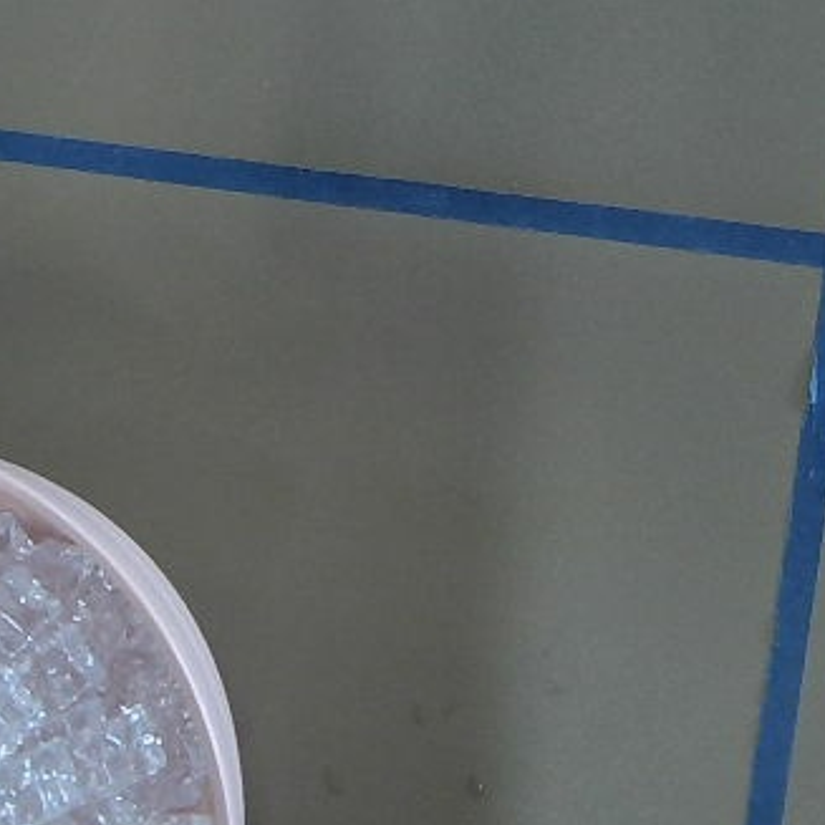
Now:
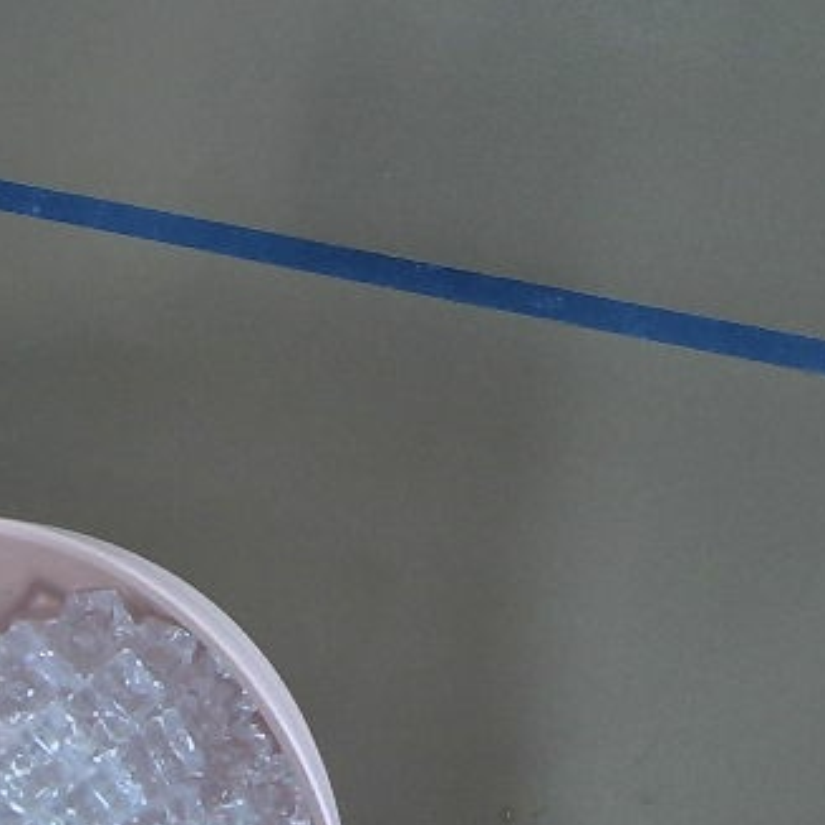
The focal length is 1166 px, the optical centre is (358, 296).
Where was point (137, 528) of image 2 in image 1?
[37, 454]
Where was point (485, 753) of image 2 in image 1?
[394, 654]
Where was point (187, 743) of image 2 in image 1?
[87, 658]
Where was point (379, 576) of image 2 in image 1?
[280, 485]
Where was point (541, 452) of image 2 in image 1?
[433, 351]
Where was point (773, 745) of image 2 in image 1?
[678, 627]
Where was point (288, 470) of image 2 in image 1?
[184, 386]
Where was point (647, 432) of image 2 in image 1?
[537, 323]
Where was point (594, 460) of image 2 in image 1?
[486, 355]
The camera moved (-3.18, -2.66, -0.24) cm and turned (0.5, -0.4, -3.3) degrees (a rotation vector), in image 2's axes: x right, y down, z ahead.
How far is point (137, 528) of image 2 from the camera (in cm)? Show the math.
Match in image 1: (37, 454)
Lens distortion: small
With the camera's turn undone = (37, 454) rotated by (-0.5, 0.4, 3.3) degrees = (37, 446)
Shift in x = 37 - 137 = -100 px
Pixels from centre = 37 - 358 = -321 px
Depth = (focal length * move right - pixels from centre * move ahead) / shift = (1166 * (-3.18) - (-321) * (-0.24)) / (-100) = (-3707.88 - 77.04) / (-100) = -3784.92 / (-100) = 37.8 cm
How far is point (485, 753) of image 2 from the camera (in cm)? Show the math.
Match in image 1: (394, 654)
Lens distortion: small
With the camera's turn undone = (394, 654) rotated by (-0.5, 0.4, 3.3) degrees = (381, 667)
Shift in x = 381 - 485 = -104 px
Pixels from centre = 381 - 358 = 23 px
Depth = (focal length * move right - pixels from centre * move ahead) / shift = (1166 * (-3.18) - 23 * (-0.24)) / (-104) = (-3707.88 - (-5.52)) / (-104) = -3702.36 / (-104) = 35.6 cm
